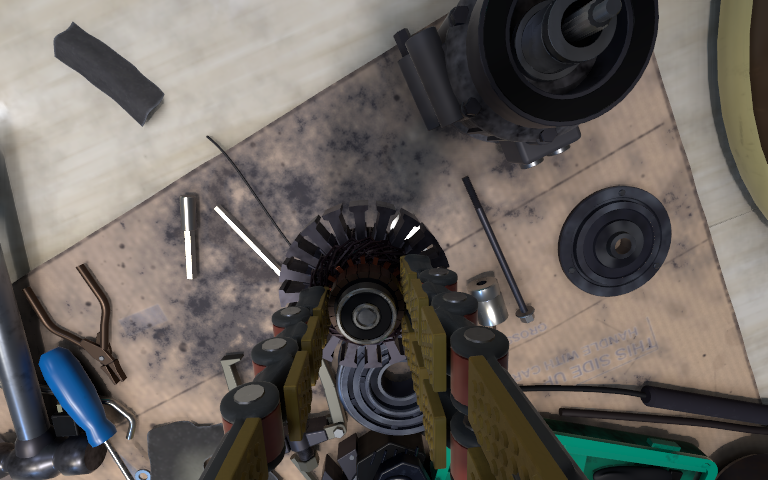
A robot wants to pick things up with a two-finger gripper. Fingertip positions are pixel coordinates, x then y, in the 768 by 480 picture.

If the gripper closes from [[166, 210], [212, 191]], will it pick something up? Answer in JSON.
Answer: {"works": true}

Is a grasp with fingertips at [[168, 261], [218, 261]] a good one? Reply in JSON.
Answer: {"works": true}

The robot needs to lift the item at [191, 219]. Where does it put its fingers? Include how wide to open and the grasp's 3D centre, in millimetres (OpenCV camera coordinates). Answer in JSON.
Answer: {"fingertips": [[174, 235], [210, 238]], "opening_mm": 32, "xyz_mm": [-172, -3, 352]}

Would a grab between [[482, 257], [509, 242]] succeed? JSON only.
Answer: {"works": true}

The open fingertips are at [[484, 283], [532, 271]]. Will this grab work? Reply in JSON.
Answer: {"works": false, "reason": "blocked"}

